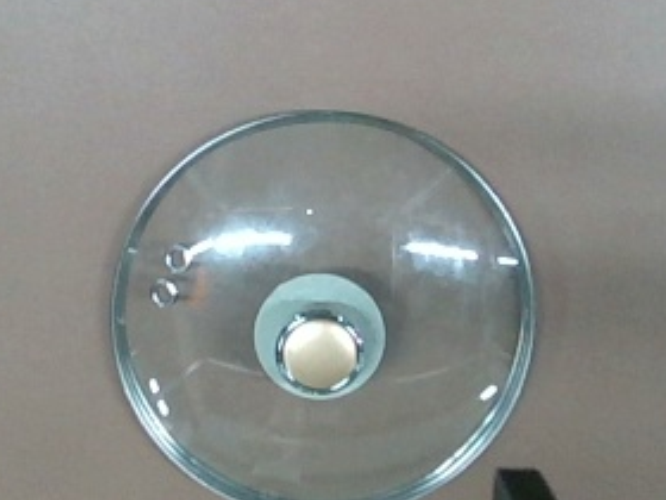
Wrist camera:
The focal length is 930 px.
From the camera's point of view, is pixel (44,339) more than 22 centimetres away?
yep
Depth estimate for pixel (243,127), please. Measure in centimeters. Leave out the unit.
50.8
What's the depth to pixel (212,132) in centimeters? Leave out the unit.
51.1
